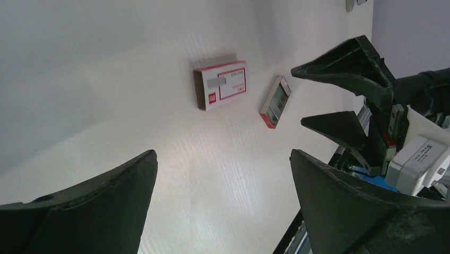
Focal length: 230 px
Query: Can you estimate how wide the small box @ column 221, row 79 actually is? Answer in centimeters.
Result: The width of the small box @ column 221, row 79 is 3.9 cm.
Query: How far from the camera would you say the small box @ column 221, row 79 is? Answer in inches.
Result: The range from the camera to the small box @ column 221, row 79 is 9.0 in.
